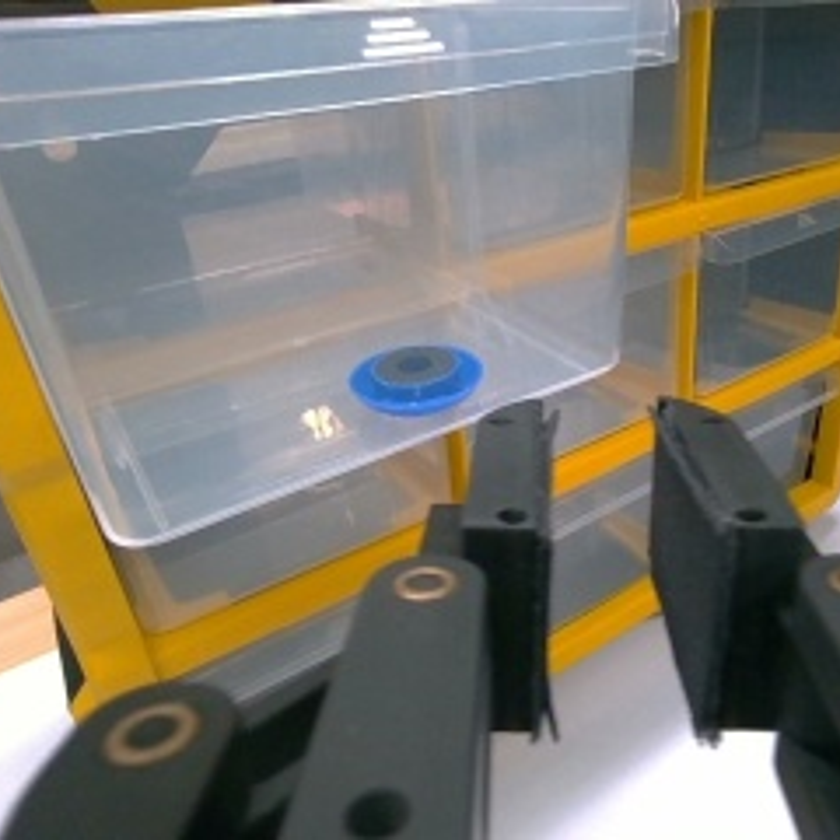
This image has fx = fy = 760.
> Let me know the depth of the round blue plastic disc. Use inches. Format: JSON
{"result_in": 5.9}
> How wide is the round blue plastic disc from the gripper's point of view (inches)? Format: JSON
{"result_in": 0.5}
